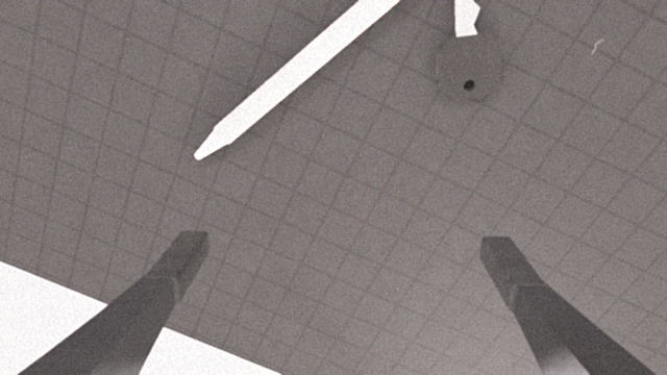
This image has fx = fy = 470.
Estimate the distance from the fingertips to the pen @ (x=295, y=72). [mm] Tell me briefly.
Measured from the fingertips, the pen @ (x=295, y=72) is 61 mm away.
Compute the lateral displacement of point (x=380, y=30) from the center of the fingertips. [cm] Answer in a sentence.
Lining my fingers up with point (x=380, y=30) takes a sideways move of 1.2 cm right.
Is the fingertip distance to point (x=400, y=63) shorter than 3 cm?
no
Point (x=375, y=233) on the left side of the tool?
no
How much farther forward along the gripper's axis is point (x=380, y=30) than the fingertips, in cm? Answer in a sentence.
In the pointing direction, the distance still to close between the jaws and point (x=380, y=30) is 2.4 cm.
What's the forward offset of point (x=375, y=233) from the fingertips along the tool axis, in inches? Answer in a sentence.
To be level with point (x=375, y=233), the gripper must still advance 1.3 in.
